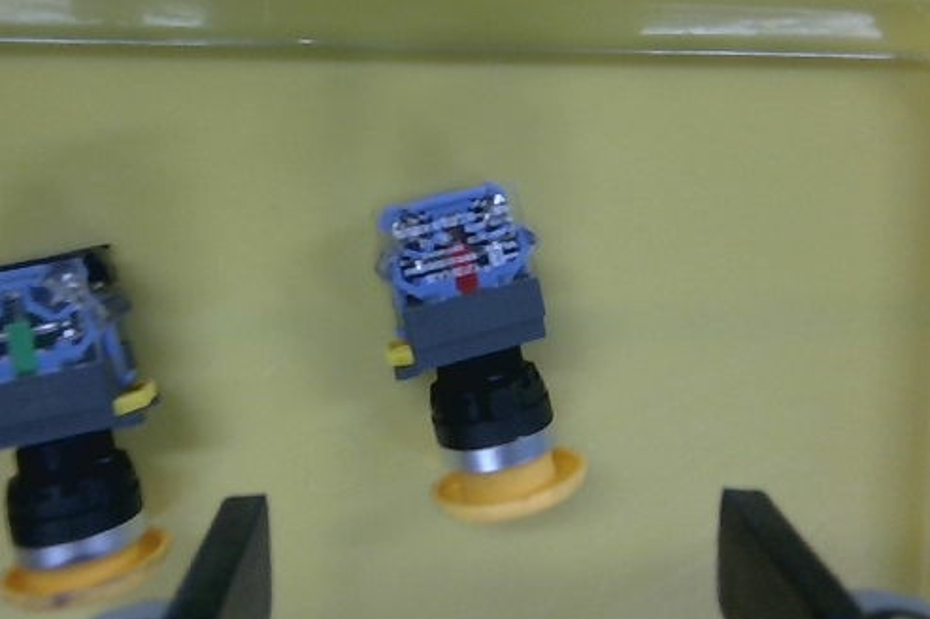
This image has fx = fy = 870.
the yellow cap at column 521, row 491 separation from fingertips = 4.3 cm
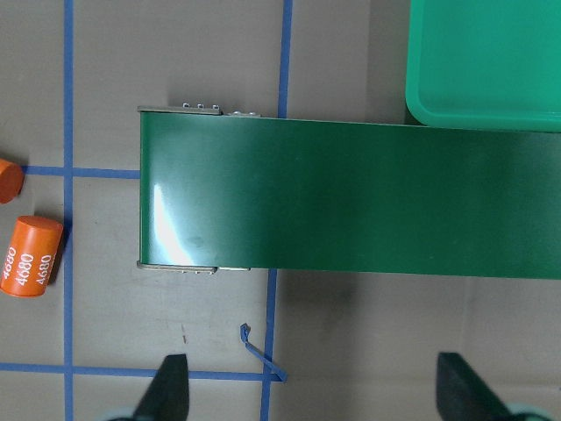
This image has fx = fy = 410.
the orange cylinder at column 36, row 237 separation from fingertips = 38.7 cm
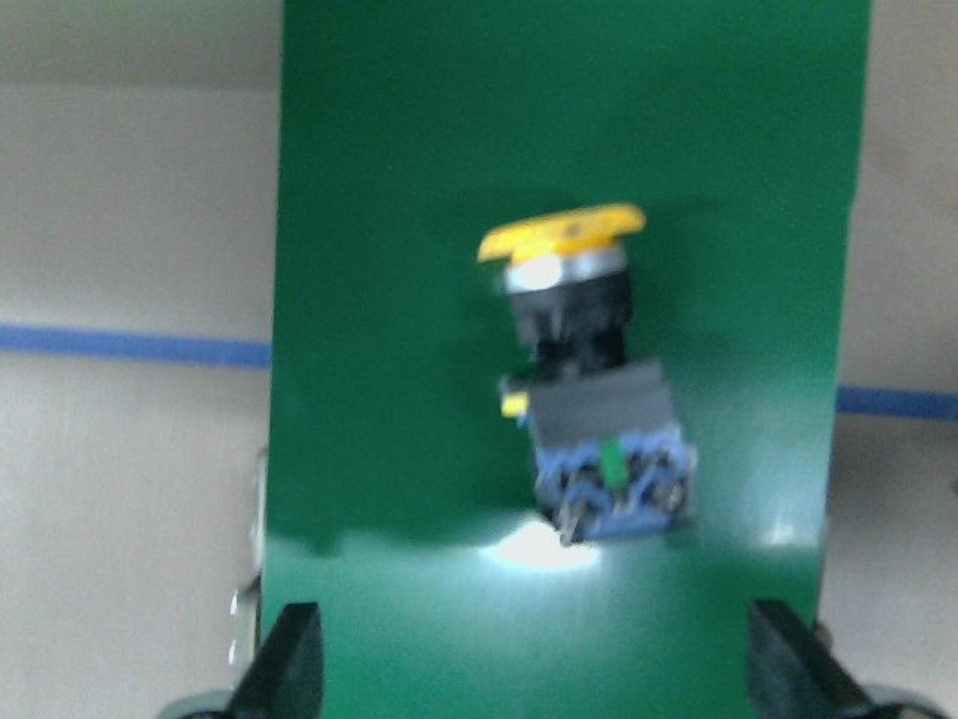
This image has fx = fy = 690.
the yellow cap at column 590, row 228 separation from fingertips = 8.9 cm
